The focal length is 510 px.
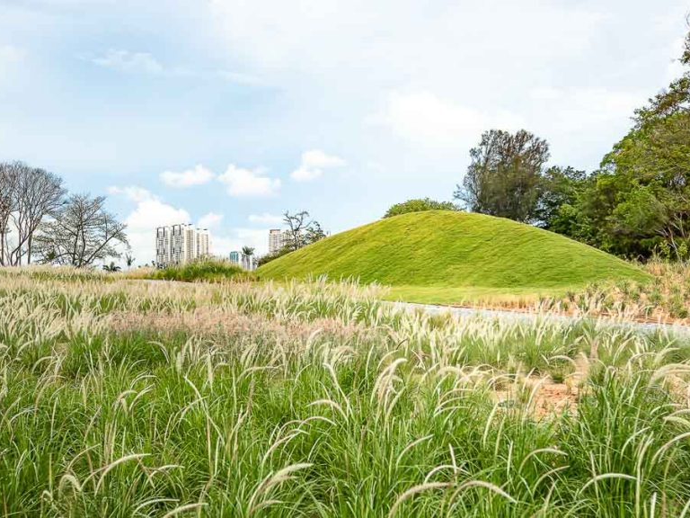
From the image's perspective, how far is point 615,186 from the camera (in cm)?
3272

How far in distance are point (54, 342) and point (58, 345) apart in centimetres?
5

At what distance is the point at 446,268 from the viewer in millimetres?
18908

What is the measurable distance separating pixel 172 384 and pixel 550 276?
1485 centimetres

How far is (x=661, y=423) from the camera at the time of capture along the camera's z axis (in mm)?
2209

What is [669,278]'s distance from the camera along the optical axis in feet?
39.9

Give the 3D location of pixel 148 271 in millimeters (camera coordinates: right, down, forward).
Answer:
(-9119, 565, 24033)

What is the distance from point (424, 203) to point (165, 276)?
1177 inches

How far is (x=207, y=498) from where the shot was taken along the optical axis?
6.25 ft

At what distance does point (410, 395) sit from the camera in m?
2.75

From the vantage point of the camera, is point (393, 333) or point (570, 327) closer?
point (393, 333)

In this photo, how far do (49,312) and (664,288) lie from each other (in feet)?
37.3

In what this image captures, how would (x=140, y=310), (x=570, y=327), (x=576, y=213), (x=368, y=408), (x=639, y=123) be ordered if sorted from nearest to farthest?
(x=368, y=408) → (x=570, y=327) → (x=140, y=310) → (x=639, y=123) → (x=576, y=213)

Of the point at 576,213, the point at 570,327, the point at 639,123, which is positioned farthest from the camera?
the point at 576,213

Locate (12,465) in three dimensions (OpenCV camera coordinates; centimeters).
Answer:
(-132, 82, 207)

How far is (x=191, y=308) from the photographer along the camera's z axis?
6.85 m

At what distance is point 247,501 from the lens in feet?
5.27

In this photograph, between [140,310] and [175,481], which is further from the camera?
[140,310]

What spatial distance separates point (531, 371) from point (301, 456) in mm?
1976

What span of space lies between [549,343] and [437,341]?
98 cm

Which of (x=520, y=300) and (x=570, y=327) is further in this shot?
(x=520, y=300)

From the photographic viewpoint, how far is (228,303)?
665cm

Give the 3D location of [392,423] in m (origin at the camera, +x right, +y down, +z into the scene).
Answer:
(0.19, 0.66, 2.03)
